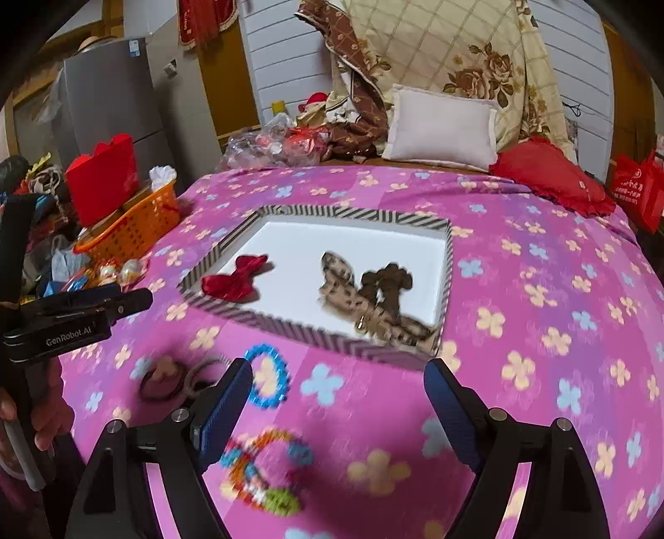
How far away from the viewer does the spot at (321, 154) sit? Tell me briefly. 33.0 in.
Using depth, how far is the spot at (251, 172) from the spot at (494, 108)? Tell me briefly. 38.2 in
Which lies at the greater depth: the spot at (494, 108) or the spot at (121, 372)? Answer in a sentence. My answer is the spot at (494, 108).
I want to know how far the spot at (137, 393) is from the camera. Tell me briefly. Maybe 9.0 in.
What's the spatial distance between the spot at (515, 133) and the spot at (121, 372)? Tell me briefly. Just about 50.0 in.
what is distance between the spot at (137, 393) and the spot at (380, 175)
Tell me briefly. Roughly 25.3 in.
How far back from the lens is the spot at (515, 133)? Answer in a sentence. The camera is 25.1 in from the spot at (515, 133).
